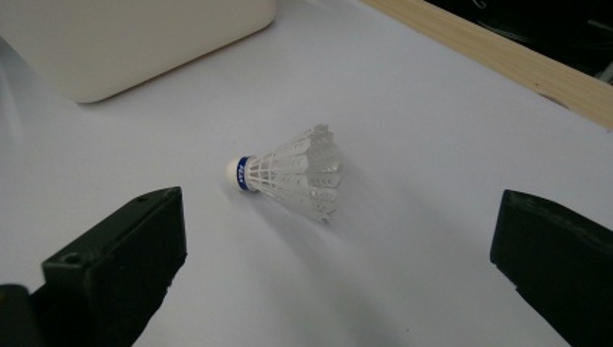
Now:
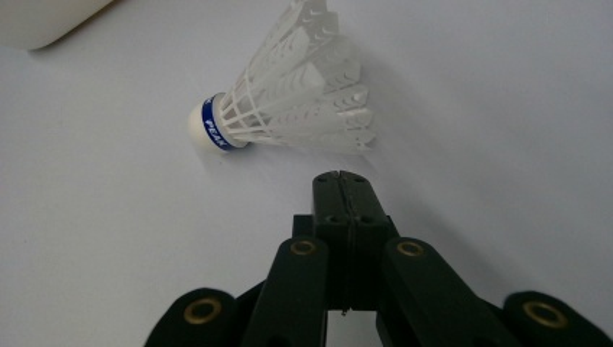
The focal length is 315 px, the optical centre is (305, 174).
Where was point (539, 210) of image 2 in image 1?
[420, 198]
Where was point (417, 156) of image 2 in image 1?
[359, 174]
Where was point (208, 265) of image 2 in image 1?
[240, 234]
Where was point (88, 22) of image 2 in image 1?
[131, 88]
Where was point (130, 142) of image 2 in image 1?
[174, 165]
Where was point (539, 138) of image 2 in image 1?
[418, 165]
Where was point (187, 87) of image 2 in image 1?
[214, 133]
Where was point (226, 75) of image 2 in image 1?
[242, 128]
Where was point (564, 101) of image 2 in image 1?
[428, 149]
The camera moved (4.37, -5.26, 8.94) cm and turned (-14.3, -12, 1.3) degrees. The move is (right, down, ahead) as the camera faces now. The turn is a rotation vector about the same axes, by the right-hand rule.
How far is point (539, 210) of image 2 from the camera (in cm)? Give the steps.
In image 1: (420, 198)
Lens distortion: small
With the camera's turn undone = (420, 198) rotated by (14.3, 12, -1.3) degrees = (505, 113)
Disparity in y = 113 − 210 = -97 px
Pixels from centre = 113 − 174 = -61 px
Depth = (focal length × move down − pixels from centre × move ahead) ÷ disparity = (315 × (-5.26) − (-61) × 8.94) ÷ (-97) = (-1656.9 − (-545.34)) ÷ (-97) = -1111.56 ÷ (-97) = 11.5 cm
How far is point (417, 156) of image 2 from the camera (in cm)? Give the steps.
In image 1: (359, 174)
Lens distortion: small
With the camera's turn undone = (359, 174) rotated by (14.3, 12, -1.3) degrees = (433, 89)
Disparity in y = 89 − 156 = -67 px
Pixels from centre = 89 − 174 = -85 px
Depth = (focal length × move down − pixels from centre × move ahead) ÷ disparity = (315 × (-5.26) − (-85) × 8.94) ÷ (-67) = (-1656.9 − (-759.9)) ÷ (-67) = -897 ÷ (-67) = 13.4 cm
